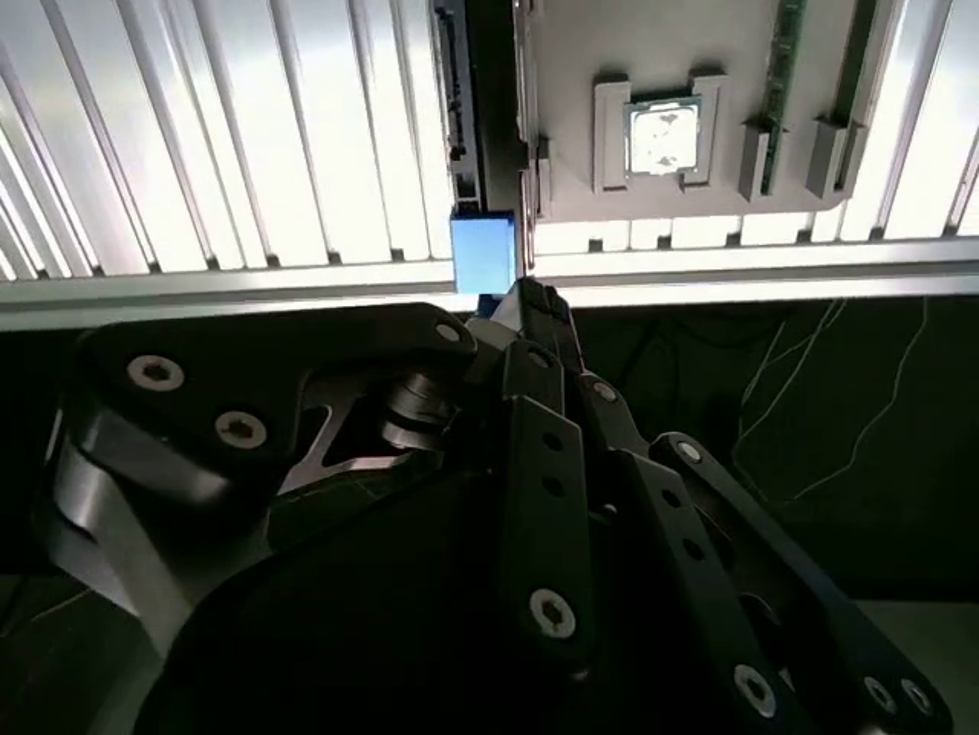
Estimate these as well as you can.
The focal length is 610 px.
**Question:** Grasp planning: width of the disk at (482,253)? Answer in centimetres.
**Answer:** ~2.1 cm

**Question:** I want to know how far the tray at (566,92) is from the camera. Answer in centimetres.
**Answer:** ~30.6 cm

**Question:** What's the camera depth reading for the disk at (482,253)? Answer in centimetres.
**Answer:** ~19.6 cm

